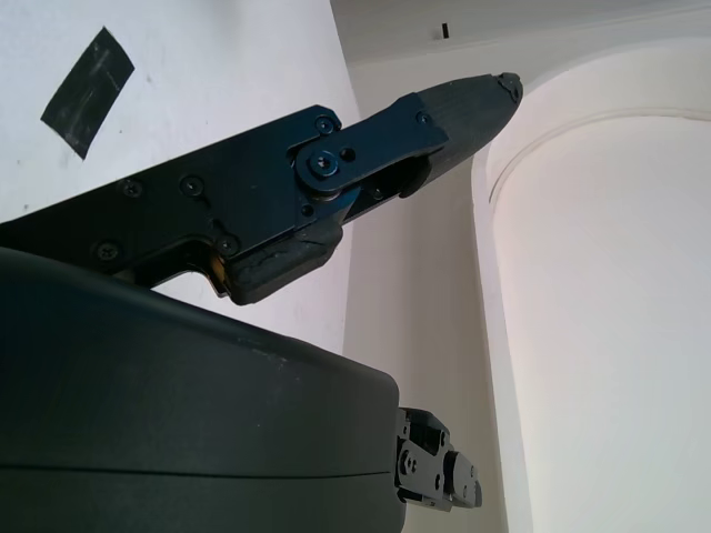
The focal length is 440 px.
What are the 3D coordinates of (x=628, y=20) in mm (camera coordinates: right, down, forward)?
(568, -533, 931)

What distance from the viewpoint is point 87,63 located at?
25.6cm

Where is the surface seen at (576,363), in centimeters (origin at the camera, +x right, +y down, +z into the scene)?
(28.2, 12.8, 58.0)

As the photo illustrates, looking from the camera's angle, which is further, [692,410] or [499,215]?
[499,215]

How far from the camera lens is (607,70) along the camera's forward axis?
29.01 inches

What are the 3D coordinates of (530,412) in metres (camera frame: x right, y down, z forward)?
(0.214, 0.187, 0.562)

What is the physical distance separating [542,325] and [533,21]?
0.774m

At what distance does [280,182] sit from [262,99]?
0.435 m

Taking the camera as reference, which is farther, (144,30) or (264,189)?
(144,30)

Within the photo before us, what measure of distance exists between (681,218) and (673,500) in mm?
393

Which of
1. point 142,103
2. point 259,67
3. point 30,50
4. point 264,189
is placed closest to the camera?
point 264,189

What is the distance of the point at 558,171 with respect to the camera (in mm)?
739

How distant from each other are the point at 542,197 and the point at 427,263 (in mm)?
221

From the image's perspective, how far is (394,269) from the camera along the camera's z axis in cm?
74.5

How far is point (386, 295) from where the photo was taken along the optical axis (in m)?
0.725

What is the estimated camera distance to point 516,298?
2.119 feet

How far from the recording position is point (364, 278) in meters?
0.754

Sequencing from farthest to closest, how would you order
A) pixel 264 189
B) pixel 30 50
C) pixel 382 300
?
pixel 382 300 > pixel 30 50 > pixel 264 189

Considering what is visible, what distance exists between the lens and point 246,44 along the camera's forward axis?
0.435m

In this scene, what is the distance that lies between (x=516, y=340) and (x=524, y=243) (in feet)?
0.535

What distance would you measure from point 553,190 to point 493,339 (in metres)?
0.314

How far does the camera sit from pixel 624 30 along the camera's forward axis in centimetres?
91.5
